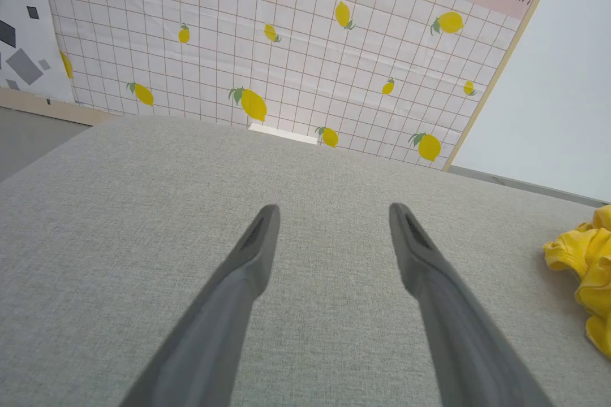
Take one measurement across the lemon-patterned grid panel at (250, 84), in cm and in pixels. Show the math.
Physical size ≈ 129.6 cm
Opposite edges: (71, 84), (489, 84)
Size in the image = 489 - 71 = 418 px
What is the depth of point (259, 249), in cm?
8.3
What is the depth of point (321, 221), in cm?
25.3
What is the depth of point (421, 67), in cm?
79.5
